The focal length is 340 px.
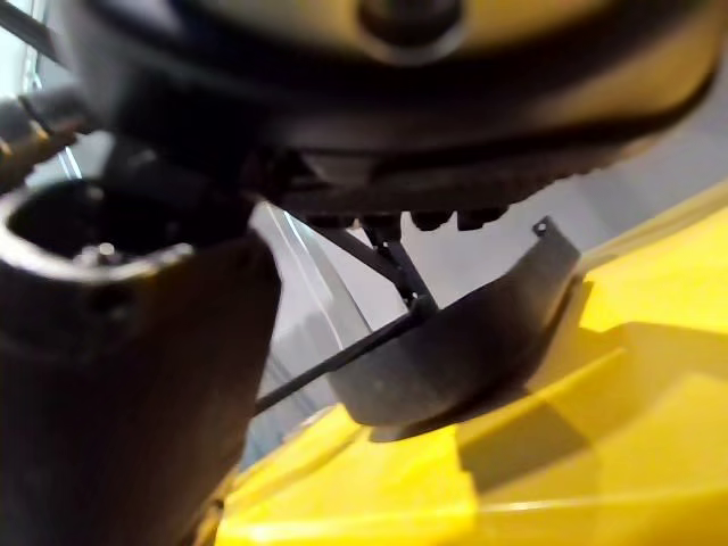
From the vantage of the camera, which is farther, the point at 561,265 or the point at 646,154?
the point at 646,154

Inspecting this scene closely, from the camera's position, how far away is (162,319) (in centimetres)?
4.4

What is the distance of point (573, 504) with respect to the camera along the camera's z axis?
7.7cm

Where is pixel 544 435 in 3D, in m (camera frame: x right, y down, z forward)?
(0.056, 0.050, 0.114)

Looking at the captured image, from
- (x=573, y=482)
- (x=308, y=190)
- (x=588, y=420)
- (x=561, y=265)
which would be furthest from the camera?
(x=561, y=265)

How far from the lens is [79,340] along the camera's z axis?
0.124ft

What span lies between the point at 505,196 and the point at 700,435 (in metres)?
0.072

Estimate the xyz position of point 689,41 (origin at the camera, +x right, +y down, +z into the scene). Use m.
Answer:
(0.043, -0.033, 0.046)

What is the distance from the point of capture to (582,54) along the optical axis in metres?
0.044

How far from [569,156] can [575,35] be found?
0.018 m

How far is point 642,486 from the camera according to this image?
0.075 m

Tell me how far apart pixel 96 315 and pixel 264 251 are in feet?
0.097

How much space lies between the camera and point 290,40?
44mm

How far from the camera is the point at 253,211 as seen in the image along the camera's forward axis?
6.5 cm

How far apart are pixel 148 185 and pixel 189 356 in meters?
0.029

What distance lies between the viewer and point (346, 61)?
4.5cm

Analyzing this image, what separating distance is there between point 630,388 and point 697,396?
0.76 inches

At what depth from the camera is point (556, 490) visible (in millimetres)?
84

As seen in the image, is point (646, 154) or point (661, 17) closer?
point (661, 17)

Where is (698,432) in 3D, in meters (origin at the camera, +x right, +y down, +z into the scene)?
(0.075, 0.034, 0.079)

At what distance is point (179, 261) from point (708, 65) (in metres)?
0.085

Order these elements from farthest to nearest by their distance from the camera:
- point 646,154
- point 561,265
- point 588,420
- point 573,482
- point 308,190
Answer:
point 646,154
point 561,265
point 588,420
point 573,482
point 308,190

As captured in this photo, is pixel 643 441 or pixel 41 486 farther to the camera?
pixel 643 441
